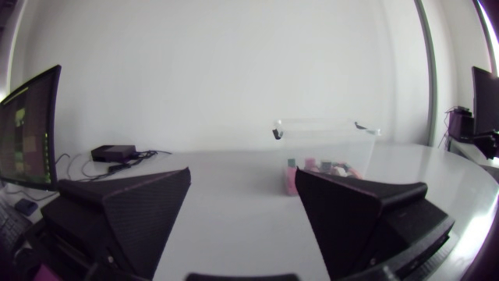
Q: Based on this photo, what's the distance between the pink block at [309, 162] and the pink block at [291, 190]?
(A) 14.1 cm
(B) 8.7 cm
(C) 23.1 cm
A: (B)
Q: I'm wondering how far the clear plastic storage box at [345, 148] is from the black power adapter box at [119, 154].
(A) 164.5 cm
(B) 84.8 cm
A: (B)
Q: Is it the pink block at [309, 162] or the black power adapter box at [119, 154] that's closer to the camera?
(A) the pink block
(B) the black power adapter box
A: (A)
